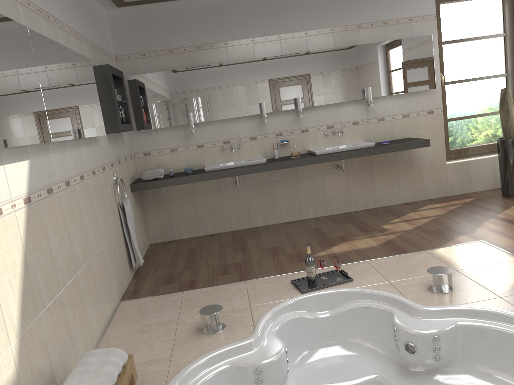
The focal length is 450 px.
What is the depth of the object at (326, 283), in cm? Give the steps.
Endpoints: (296, 288), (348, 276)
Real size ≈ 39.7 cm
Apparent size = √((348 - 296)² + (288 - 276)²) = 53 px
Distance = focal length × real size / apparent size = 450 × 39.7 / 53 = 337.1 cm
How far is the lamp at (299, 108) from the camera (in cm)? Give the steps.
Endpoints: (298, 97), (300, 117)
Real size ≈ 22.3 cm
Apparent size = √((300 - 298)² + (117 - 97)²) = 20 px
Distance = focal length × real size / apparent size = 450 × 22.3 / 20 = 501.8 cm
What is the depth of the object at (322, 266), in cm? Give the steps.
Endpoints: (321, 257), (323, 279)
Real size ≈ 16.2 cm
Apparent size = √((323 - 321)² + (279 - 257)²) = 22 px
Distance = focal length × real size / apparent size = 450 × 16.2 / 22 = 331.4 cm
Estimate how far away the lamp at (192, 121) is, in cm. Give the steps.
Endpoints: (190, 112), (192, 132)
Real size ≈ 22.2 cm
Apparent size = √((192 - 190)² + (132 - 112)²) = 20 px
Distance = focal length × real size / apparent size = 450 × 22.2 / 20 = 499.5 cm
